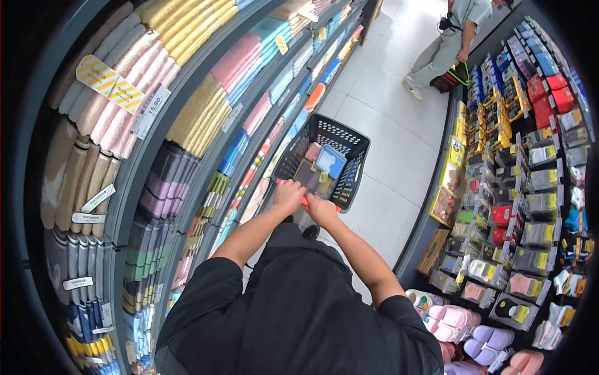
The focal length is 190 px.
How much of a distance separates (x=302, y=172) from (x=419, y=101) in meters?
1.72

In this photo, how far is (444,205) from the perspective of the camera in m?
1.49

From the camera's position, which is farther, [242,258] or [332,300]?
[242,258]

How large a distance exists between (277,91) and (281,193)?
0.51m

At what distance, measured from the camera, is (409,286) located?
4.422 ft

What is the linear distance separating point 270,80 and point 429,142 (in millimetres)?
1992

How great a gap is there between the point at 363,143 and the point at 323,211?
27.47 inches

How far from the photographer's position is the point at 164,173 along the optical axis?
383mm

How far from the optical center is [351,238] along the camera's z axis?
488mm

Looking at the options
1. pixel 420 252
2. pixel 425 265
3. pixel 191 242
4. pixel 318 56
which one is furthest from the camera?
pixel 420 252

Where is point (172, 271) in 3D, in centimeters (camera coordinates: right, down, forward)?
(-48.4, 28.5, 52.0)

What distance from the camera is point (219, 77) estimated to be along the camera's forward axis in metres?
0.40

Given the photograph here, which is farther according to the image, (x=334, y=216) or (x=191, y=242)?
(x=191, y=242)

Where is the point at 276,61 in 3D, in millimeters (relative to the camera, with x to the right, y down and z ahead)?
(-105, -453, 547)

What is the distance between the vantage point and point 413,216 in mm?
1635

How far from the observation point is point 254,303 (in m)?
0.23

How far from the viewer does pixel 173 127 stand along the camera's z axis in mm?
340

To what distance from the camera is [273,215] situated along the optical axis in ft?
1.70

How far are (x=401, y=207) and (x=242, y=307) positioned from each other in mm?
1720

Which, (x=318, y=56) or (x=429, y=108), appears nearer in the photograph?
(x=318, y=56)

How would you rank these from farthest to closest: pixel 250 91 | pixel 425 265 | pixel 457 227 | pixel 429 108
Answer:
pixel 429 108
pixel 425 265
pixel 457 227
pixel 250 91

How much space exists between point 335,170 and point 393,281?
110.4 cm

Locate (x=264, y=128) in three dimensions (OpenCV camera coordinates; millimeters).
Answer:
(-194, -286, 822)
